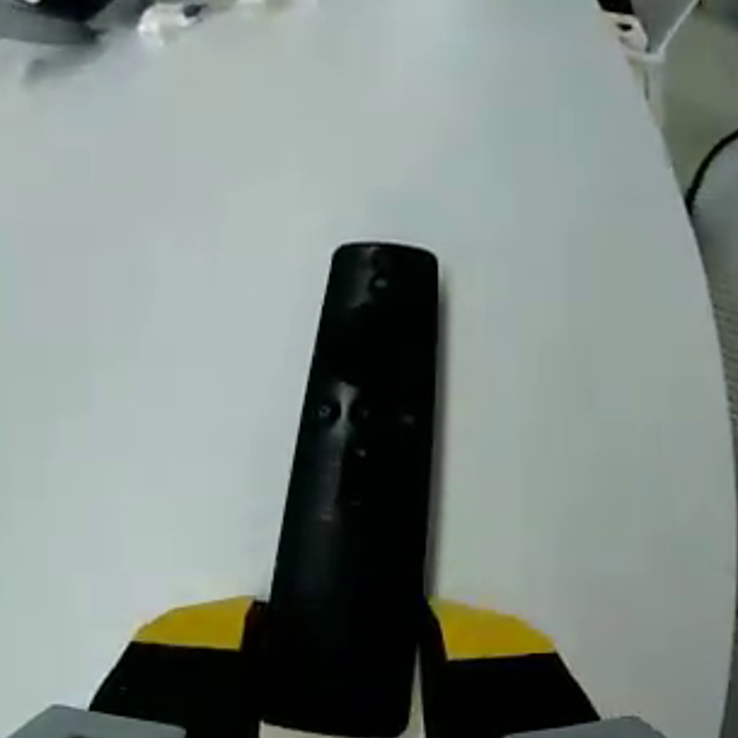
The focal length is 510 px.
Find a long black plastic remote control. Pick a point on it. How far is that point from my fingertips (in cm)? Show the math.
Where the fingertips would meet: at (337, 543), depth ≈ 12.4 cm
Long black plastic remote control: at (347, 601), depth ≈ 10.1 cm
Forward = object depth − fingertip depth = 10.1 − 12.4 = -2.3 cm
Right of the fingertips ≈ 0.2 cm
Down from the fingertips ≈ 0.5 cm
Distance = √(forward² + right² + down²) = √((-2.3)² + 0.2² + 0.5²) = 2.4 cm
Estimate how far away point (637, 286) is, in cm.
18.3
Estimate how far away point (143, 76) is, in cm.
29.0
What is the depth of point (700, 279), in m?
0.186
